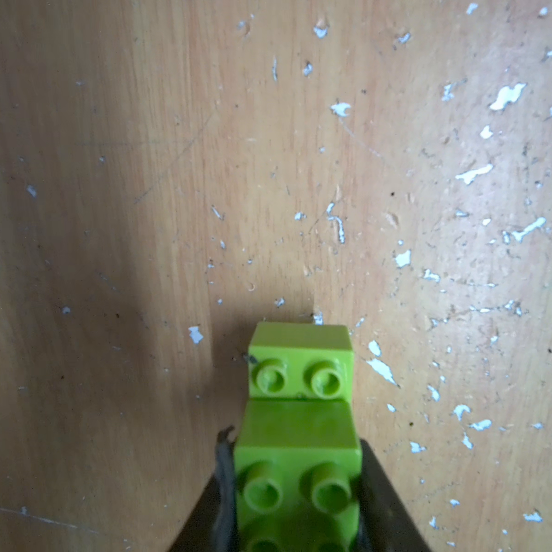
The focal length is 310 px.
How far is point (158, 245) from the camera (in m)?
0.123
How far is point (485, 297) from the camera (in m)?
0.123
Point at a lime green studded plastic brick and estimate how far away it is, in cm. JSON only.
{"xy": [301, 357], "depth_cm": 8.7}
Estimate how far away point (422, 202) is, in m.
0.115
